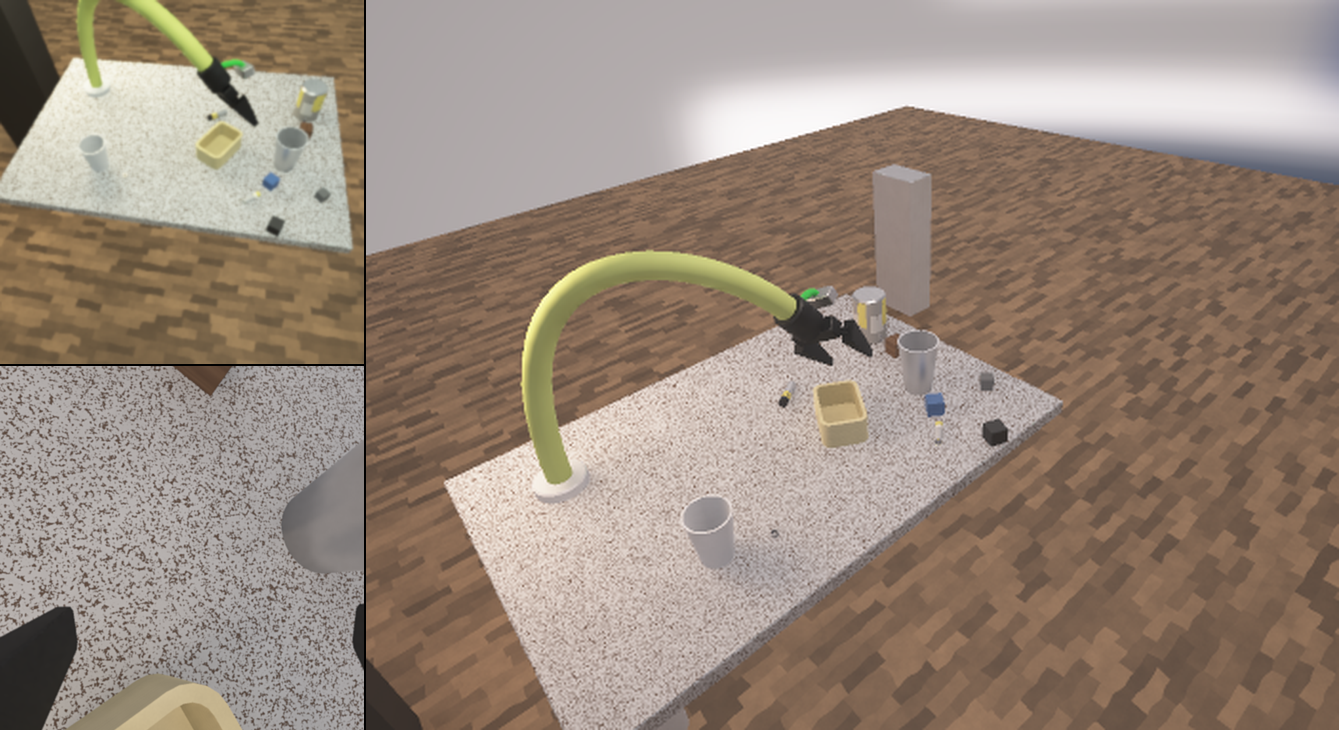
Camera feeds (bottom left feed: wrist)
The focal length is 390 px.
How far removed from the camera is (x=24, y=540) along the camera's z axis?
193 millimetres

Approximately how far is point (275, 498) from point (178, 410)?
8.1cm

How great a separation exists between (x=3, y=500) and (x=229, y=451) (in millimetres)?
131

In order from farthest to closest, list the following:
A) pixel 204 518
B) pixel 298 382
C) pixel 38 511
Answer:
1. pixel 298 382
2. pixel 204 518
3. pixel 38 511

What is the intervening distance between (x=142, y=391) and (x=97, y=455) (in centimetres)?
5.1

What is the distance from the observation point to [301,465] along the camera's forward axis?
25.9 centimetres

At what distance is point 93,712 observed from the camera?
7.12 inches

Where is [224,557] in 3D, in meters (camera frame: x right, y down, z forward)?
(0.024, 0.005, 0.225)

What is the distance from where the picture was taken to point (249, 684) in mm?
213

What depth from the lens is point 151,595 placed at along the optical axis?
0.207 m

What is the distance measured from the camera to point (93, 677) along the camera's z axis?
18.9cm

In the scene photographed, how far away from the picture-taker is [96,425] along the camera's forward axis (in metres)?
0.218

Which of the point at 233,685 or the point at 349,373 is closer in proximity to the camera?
the point at 233,685

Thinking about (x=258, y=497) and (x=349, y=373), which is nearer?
(x=258, y=497)

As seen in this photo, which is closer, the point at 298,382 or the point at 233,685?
the point at 233,685

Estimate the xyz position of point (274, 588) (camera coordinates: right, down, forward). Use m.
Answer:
(0.056, 0.024, 0.231)

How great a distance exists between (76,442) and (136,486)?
0.127 ft

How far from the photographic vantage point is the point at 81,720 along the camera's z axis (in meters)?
0.179

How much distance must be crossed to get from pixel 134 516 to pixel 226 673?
0.322 feet

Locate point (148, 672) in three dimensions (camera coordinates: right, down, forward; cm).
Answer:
(-1.7, 6.3, 19.8)

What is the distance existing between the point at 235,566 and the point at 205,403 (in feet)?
0.343

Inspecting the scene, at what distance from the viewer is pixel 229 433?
24.6 centimetres

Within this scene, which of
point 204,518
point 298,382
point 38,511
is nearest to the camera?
point 38,511
